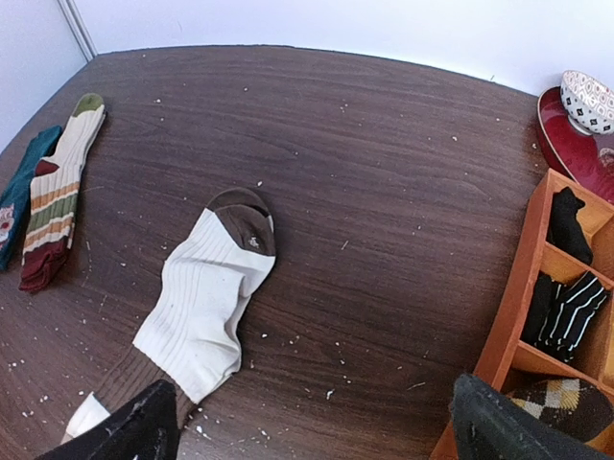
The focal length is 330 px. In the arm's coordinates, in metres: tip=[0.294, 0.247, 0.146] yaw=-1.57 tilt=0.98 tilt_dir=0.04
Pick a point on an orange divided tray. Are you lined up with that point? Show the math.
Orange divided tray: at (508, 358)
Spot straight below the gripper: (327, 409)
Offset right in the image ≈ 0.118 m
Offset up in the image ≈ 0.017 m
Image right, in the arm's axes = (cos(yaw), sin(yaw)) = (cos(-1.57), sin(-1.57)) = (0.001, -1.000)
Image up, in the arm's axes = (-sin(yaw), cos(yaw)) = (1.000, 0.001)
Move = offset right × image right + offset up × image up = 0.118 × (0.001, -1.000) + 0.017 × (1.000, 0.001) = (0.017, -0.118) m
Goal = tip + move = (0.294, 0.247) + (0.017, -0.118) = (0.311, 0.129) m
Length of the move = √(0.017² + (-0.118)²) = 0.119 m
Lined up (within 0.02 m)? 0.119 ≥ 0.02, so no
